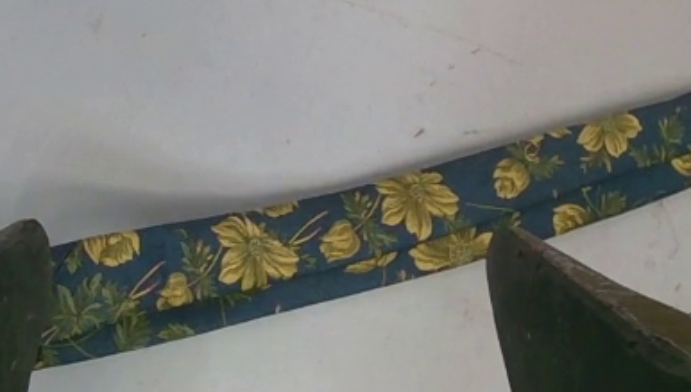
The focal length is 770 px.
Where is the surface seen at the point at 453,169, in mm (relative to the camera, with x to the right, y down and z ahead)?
(55, -14, 406)

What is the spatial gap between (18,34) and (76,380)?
0.533ft

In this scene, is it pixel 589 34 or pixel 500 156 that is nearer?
pixel 500 156

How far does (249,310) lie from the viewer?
0.36m

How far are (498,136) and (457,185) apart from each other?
1.86 inches

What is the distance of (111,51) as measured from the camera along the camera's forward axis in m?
0.36

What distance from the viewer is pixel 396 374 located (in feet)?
1.28

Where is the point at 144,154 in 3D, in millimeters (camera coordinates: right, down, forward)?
(-97, -20, 361)

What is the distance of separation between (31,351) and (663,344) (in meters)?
0.10

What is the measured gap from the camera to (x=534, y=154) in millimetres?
424

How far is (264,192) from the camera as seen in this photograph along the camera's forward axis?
0.38 m

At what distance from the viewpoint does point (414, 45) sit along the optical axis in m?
0.42

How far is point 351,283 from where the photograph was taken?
0.38 m

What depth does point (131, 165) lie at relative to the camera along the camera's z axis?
358mm

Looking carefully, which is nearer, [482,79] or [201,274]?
[201,274]

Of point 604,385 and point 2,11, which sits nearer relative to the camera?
point 604,385

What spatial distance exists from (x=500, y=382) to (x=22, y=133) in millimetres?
267
